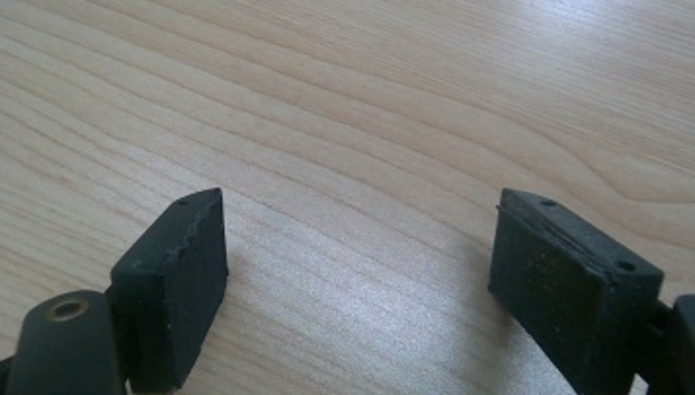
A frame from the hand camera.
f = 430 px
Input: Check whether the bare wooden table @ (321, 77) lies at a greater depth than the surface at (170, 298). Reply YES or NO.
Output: YES
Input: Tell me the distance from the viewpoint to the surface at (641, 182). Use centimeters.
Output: approximately 12.5 centimeters
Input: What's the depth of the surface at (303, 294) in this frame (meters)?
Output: approximately 0.105 meters
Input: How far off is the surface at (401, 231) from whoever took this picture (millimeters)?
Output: approximately 115 millimeters
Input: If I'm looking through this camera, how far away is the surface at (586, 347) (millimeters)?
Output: approximately 65 millimeters
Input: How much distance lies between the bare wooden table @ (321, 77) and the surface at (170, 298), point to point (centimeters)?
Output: approximately 9.6 centimeters
